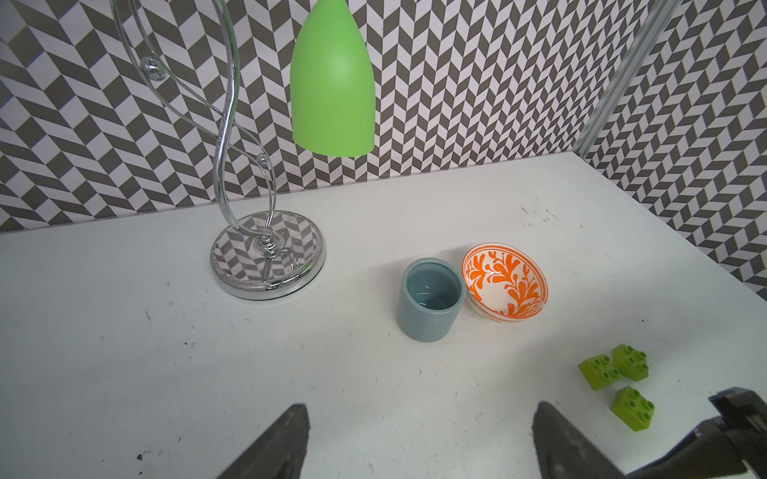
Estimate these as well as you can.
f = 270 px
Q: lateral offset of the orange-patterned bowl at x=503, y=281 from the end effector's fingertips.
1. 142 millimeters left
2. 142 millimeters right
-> 2
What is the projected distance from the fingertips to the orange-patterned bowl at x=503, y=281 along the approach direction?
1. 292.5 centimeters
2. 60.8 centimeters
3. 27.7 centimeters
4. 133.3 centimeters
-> 3
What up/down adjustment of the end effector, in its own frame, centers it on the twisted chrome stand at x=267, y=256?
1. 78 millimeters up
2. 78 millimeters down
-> 2
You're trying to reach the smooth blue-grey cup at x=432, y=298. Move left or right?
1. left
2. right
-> 2
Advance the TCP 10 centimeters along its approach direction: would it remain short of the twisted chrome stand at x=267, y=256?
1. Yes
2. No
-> 1
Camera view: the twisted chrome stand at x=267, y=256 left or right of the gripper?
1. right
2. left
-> 2
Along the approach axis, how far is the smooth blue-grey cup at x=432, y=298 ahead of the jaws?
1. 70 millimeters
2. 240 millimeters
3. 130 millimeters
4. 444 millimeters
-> 2
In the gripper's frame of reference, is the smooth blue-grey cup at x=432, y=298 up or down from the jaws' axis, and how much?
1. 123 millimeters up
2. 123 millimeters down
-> 2
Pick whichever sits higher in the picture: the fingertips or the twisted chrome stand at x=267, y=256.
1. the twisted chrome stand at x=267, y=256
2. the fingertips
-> 1
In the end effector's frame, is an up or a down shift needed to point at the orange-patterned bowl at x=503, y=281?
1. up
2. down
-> 2
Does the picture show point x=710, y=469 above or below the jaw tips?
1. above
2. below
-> 2
